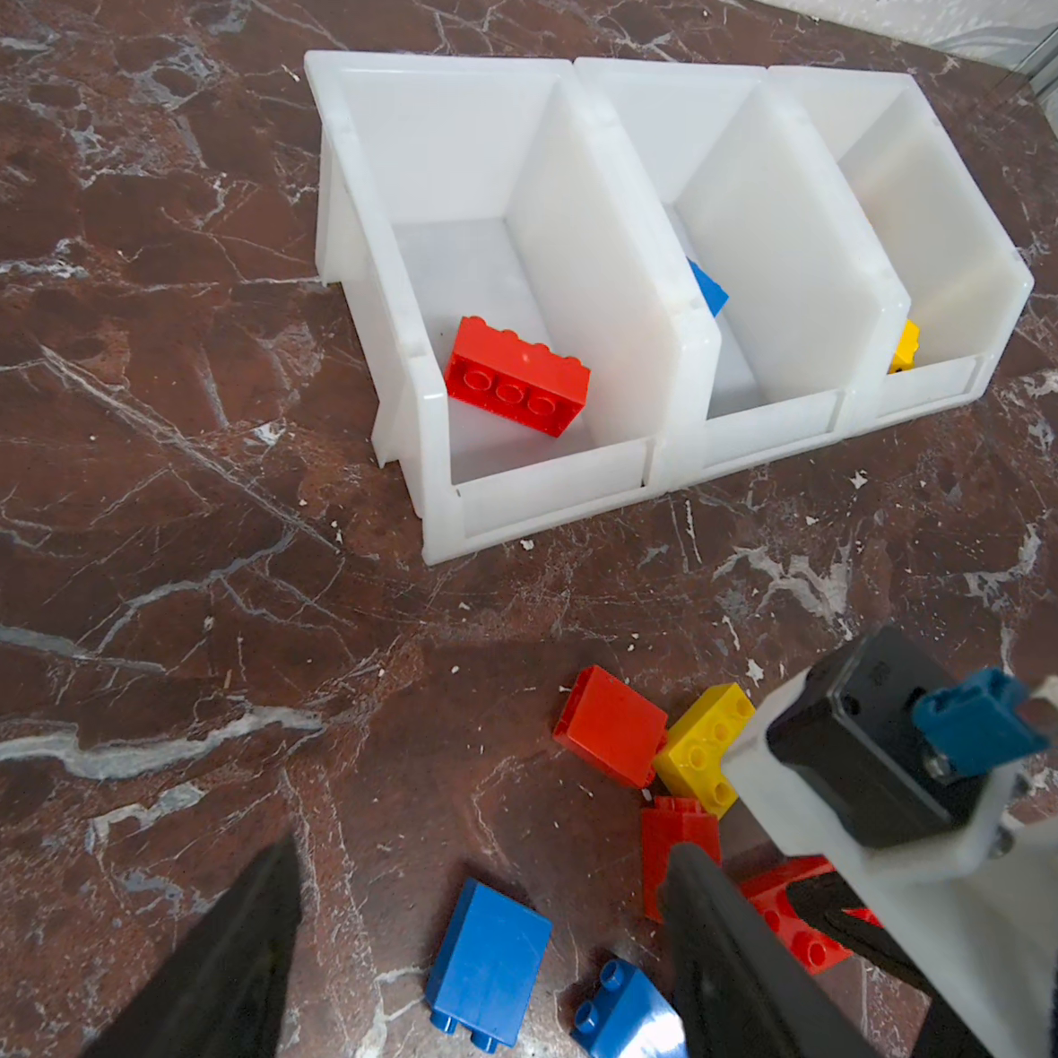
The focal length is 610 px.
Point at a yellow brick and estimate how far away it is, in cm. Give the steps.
Location: (714, 719)
Edges: (686, 796), (743, 691)
Span in pixels = √((743 − 686)² + (796 − 691)²) = 119 px
Real span ≈ 5.0 cm
Distance from the camera = focal length × real span / span in pixels = 610 × 5.0 / 119 = 25.6 cm
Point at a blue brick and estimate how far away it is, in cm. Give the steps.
Location: (481, 984)
Edges: (440, 950), (533, 986)
Span in pixels = √((533 − 440)² + (986 − 950)²) = 100 px
Real span ≈ 3.5 cm
Distance from the camera = focal length × real span / span in pixels = 610 × 3.5 / 100 = 21.4 cm
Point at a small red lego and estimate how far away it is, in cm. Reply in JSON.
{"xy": [678, 819], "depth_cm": 24.1}
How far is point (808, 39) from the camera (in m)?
0.50
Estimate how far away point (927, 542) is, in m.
0.36
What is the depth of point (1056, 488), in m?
0.41
